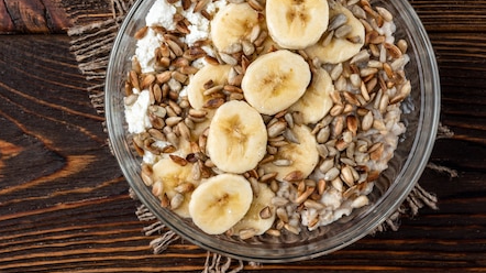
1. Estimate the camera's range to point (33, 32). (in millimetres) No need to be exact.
About 571 millimeters from the camera.
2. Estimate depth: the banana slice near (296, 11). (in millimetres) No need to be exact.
Approximately 504 millimeters.
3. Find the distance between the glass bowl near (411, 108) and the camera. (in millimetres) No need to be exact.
That's 528 millimeters.
